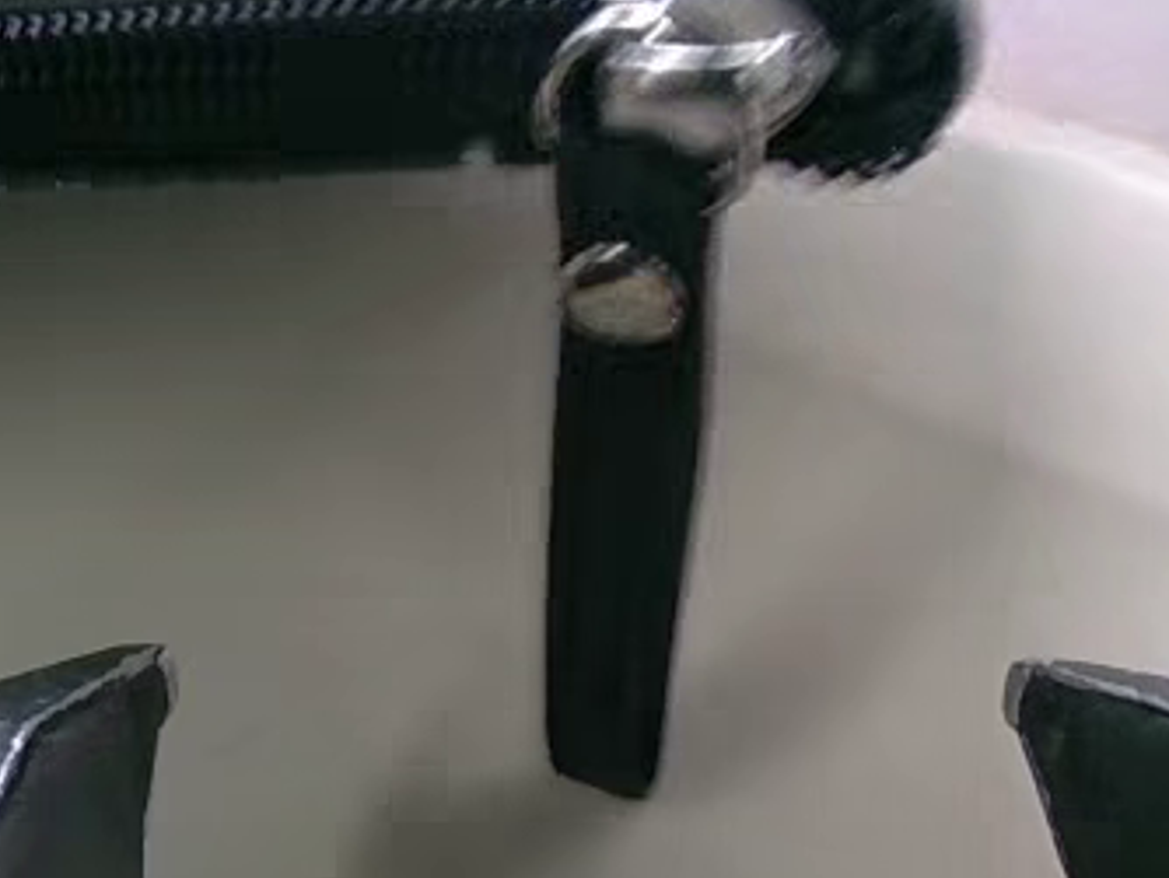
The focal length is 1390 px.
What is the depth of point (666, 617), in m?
0.109
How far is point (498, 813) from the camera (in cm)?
12.0
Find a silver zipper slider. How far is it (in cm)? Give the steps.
Location: (701, 54)
Edges: (598, 10), (766, 141)
Size in pixels = sqrt((766 - 598)^2 + (141 - 10)^2) = 213 px
Physical size ≈ 1.3 cm
Depth = focal length * physical size / size in pixels = 1390 * 1.3 / 213 = 8.5 cm
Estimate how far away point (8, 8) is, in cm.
10.0
